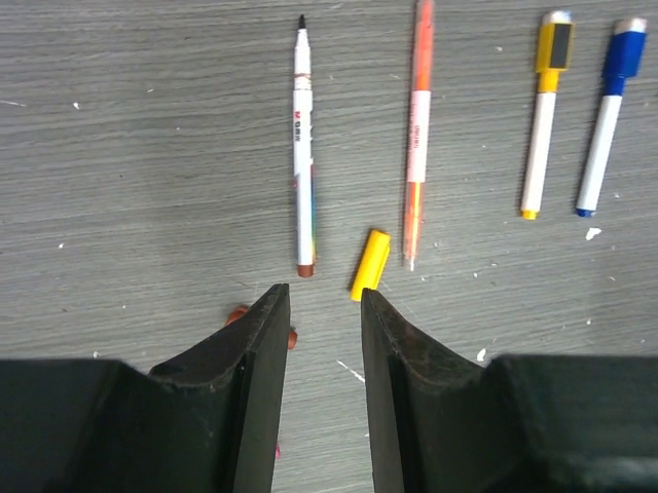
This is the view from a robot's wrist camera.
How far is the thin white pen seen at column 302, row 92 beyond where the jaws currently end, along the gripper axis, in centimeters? In the pointing direction, the distance still to close between the jaws and the thin white pen seen at column 302, row 92 is 10.8 centimeters.
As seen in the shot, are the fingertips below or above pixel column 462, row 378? The fingertips appear above pixel column 462, row 378 in the shot.
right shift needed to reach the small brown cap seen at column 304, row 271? No.
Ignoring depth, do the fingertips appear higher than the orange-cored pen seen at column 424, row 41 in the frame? No.
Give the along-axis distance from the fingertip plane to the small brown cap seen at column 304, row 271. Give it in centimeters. Projected onto the approach axis, the distance from the fingertips to the small brown cap seen at column 304, row 271 comes to 5.1 centimeters.
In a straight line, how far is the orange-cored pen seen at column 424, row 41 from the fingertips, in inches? Measured from the fingertips, the orange-cored pen seen at column 424, row 41 is 5.9 inches away.
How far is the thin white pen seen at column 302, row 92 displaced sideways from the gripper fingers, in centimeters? The side offset from the fingertips to the thin white pen seen at column 302, row 92 works out to 1.2 centimeters left.
